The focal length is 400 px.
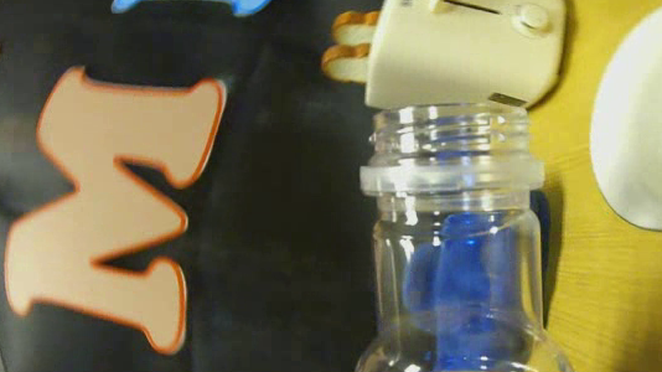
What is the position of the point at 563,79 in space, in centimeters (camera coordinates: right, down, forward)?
(18.3, -10.7, 27.8)

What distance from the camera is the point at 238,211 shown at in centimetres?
48.0

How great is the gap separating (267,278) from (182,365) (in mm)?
191

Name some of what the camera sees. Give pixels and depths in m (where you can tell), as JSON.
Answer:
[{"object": "water bottle", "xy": [463, 358]}, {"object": "toaster", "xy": [465, 34], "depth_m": 0.286}, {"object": "blue cloth", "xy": [460, 272], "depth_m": 0.080}]

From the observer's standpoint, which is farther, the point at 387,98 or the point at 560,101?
the point at 387,98

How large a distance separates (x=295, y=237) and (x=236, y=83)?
0.232 meters

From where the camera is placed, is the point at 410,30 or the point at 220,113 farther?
the point at 220,113

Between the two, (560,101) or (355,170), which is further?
(355,170)

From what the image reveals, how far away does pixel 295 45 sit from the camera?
49.4cm

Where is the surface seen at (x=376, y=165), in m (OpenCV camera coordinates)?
(0.010, -0.005, 0.089)

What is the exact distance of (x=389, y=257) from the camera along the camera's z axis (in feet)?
0.289

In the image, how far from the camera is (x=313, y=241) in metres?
0.478

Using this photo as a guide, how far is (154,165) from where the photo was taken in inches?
18.93

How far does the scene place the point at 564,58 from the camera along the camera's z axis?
283mm

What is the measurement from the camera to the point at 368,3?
50.0cm

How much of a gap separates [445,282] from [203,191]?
1.450 feet

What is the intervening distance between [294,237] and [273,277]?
0.061 metres

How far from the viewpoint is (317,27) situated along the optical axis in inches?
19.56
